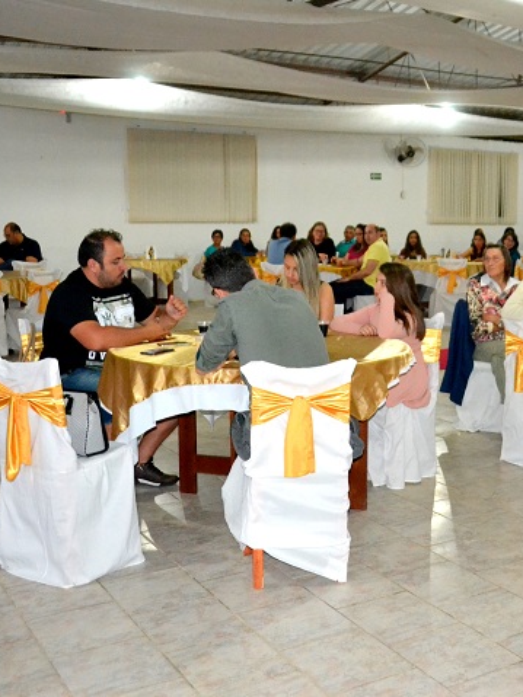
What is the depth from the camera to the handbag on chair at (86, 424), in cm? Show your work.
Opposite edges: (80, 392), (91, 456)
Physical span across the view ~ 25.6 cm
Span in pixels = sqrt((91 - 80)**2 + (456 - 392)**2) = 65 px
Focal length ~ 920 px
Depth = focal length * physical span / span in pixels = 920 * 25.6 / 65 = 362.3 cm
